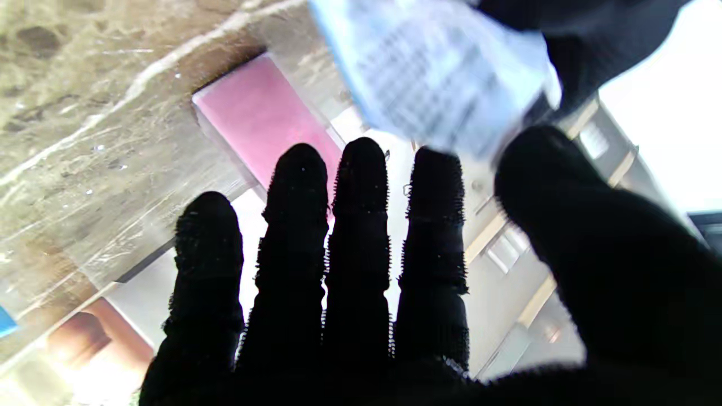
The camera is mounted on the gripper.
* **the spot at pixel (692, 64) vs the spot at pixel (164, 94) closest:** The spot at pixel (164, 94).
* **estimated depth of the spot at pixel (24, 309):** 270 millimetres.
* **the spot at pixel (315, 104) z distance from camera:** 367 millimetres.
* **the spot at pixel (29, 18) depth:** 80 millimetres.
* **the spot at pixel (273, 122) camera distance:** 184 millimetres.
* **3D dist the spot at pixel (273, 122) to the spot at pixel (661, 170):** 1318 millimetres.
